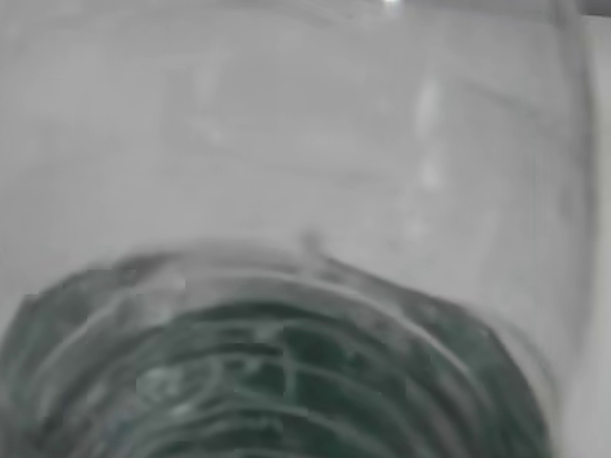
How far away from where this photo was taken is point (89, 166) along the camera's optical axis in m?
0.331

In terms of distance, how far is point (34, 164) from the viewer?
0.326 metres

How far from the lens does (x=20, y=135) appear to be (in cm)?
34.6

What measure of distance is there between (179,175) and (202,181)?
0.037 feet

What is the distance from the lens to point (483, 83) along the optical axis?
1.471ft

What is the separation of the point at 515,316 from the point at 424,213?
0.071 m

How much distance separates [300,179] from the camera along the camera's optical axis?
0.339 metres

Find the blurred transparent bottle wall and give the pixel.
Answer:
(273, 251)

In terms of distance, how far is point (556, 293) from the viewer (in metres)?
0.278

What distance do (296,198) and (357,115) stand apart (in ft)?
0.302

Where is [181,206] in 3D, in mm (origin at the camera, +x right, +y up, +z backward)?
(-52, 10, -312)

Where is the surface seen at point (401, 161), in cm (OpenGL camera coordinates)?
(4.5, 3.2, -35.9)

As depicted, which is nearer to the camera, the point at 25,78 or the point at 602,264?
the point at 602,264

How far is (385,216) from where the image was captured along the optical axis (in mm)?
315

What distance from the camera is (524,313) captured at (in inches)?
10.40

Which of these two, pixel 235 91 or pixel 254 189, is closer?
pixel 254 189

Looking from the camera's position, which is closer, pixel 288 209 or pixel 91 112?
pixel 288 209

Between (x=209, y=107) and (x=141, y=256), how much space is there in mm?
136
